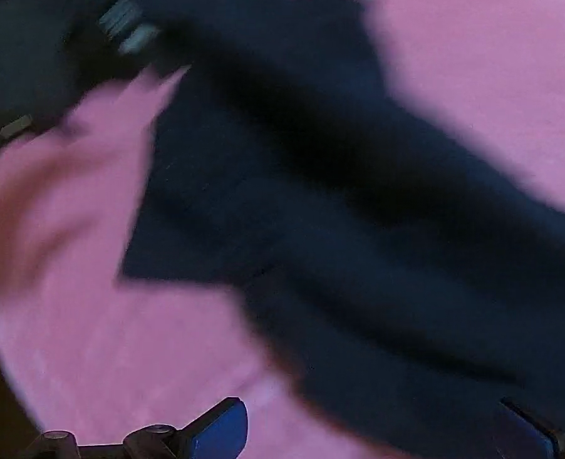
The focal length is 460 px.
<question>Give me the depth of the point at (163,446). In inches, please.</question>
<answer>~3.4in</answer>
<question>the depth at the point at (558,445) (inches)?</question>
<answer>~3.1in</answer>
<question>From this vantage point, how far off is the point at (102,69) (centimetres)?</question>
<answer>~47.7cm</answer>
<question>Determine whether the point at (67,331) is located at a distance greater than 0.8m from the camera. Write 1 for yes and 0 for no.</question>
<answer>0</answer>
